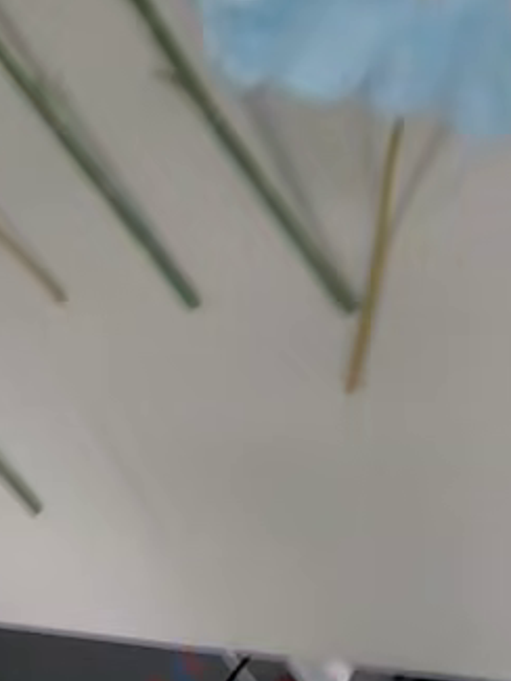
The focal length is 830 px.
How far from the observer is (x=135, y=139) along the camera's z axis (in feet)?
1.056

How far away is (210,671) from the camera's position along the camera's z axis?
79.09 inches

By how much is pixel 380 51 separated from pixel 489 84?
0.023 metres

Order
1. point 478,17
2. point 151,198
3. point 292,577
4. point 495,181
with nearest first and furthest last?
1. point 478,17
2. point 495,181
3. point 151,198
4. point 292,577

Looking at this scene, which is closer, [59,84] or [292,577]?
[59,84]

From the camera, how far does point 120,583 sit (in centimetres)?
51.4

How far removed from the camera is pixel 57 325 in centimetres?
40.8

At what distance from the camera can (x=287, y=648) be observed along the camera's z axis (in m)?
0.467

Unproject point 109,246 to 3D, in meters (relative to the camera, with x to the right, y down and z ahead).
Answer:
(-0.065, -0.042, 0.361)

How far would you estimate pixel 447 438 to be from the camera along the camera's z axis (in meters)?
0.335

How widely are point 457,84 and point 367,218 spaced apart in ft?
0.437

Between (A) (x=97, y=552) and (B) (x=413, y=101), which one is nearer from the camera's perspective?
(B) (x=413, y=101)

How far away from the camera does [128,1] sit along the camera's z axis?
0.948ft

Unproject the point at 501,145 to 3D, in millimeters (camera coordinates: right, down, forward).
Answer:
(76, -61, 261)

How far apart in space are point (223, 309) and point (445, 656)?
0.648 ft

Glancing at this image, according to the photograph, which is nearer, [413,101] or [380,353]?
[413,101]

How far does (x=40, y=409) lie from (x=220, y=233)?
0.182 m

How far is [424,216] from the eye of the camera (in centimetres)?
28.6

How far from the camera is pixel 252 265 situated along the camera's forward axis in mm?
331

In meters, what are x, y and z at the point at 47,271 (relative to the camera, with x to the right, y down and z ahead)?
(-0.101, -0.033, 0.389)

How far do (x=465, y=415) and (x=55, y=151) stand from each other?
19.9cm

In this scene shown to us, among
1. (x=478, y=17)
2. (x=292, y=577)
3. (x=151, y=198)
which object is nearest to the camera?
(x=478, y=17)
